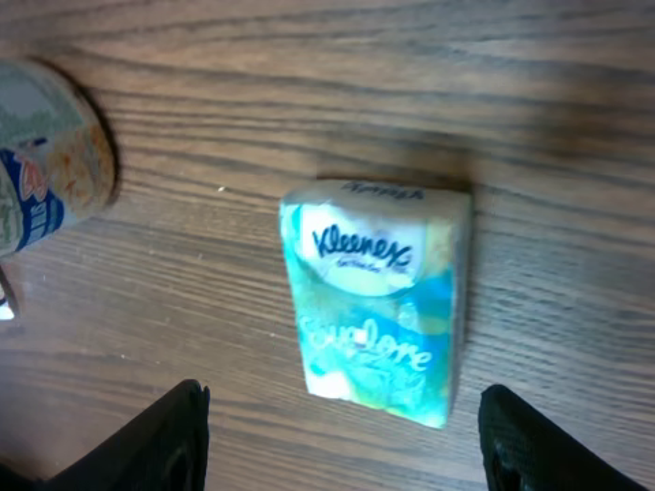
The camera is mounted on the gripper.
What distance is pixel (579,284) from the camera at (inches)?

5

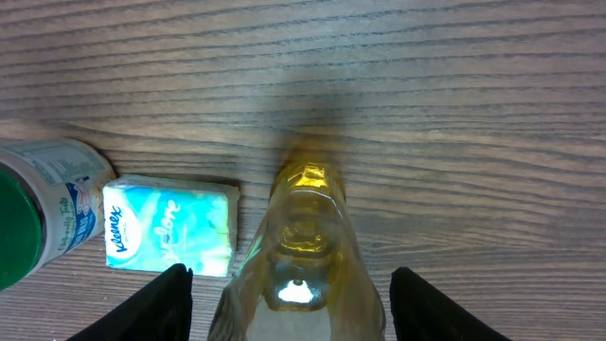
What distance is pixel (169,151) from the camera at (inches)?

8

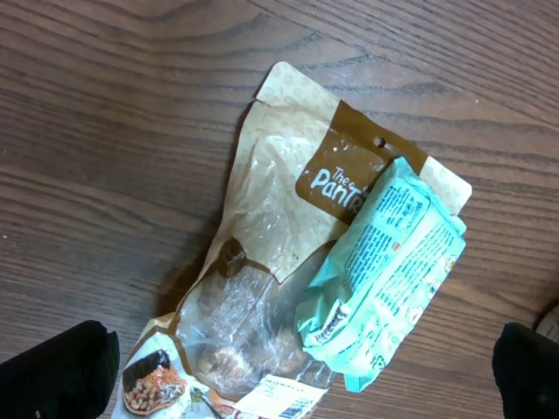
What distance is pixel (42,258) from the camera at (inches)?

9

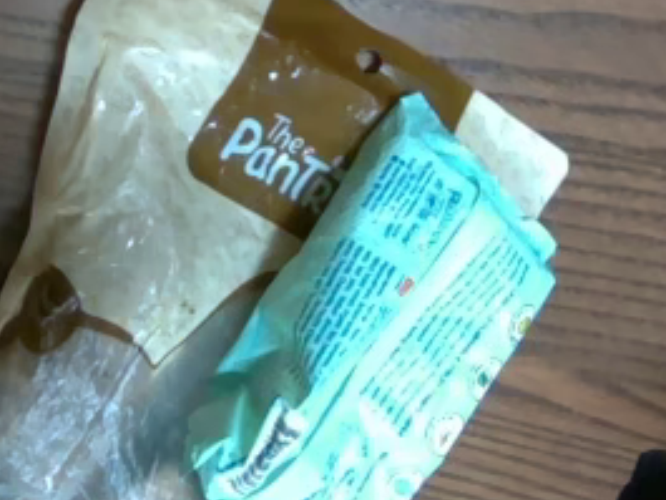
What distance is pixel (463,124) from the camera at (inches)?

10

